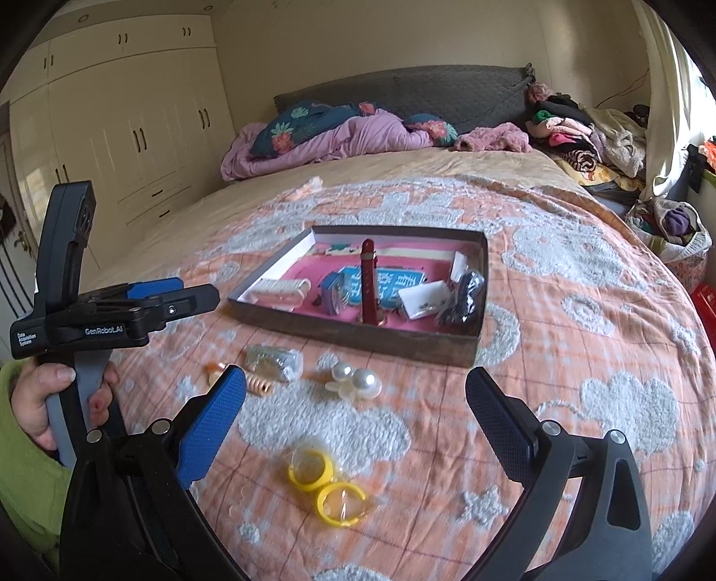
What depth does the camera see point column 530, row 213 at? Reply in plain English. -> Looking through the camera, point column 530, row 213 is about 495 millimeters away.
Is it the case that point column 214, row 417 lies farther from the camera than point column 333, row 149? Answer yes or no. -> no
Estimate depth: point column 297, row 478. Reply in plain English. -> In this image, the depth of point column 297, row 478 is roughly 173 millimeters.
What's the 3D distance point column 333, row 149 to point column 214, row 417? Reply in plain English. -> The distance from point column 333, row 149 to point column 214, row 417 is 1630 millimeters.
